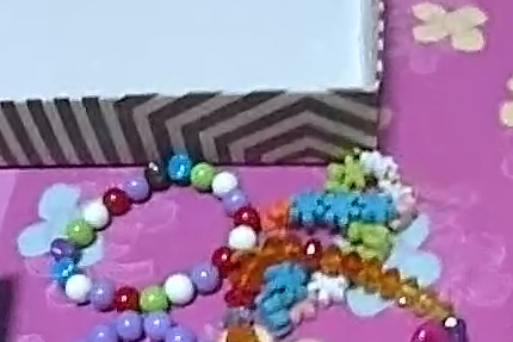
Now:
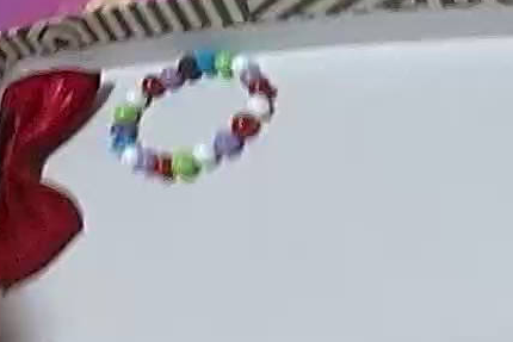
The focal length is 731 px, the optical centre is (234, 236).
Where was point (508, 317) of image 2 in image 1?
[230, 2]
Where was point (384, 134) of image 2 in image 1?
out of view
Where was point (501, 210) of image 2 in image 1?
out of view
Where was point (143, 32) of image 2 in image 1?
out of view
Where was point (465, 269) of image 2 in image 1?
out of view
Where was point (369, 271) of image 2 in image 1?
out of view
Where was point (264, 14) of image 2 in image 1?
out of view
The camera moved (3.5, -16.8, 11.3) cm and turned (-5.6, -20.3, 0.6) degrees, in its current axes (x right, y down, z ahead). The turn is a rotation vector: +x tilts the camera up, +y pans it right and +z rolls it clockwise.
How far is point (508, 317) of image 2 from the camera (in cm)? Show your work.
In image 1: (230, 2)
Lens distortion: too large to triangulate
Depth ≈ 19.4 cm
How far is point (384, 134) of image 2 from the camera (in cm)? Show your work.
In image 1: out of view, so can't triangulate
Depth ≈ 24.8 cm
